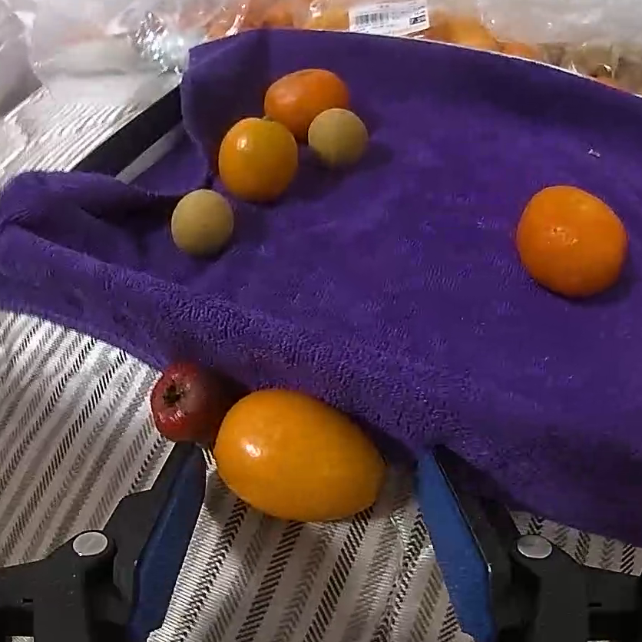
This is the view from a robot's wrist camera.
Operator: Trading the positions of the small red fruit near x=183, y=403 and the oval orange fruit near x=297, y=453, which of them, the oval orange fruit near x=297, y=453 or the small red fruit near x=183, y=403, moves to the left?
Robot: the oval orange fruit
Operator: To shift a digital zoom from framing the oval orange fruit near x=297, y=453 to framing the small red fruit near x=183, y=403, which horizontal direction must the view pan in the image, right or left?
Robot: left
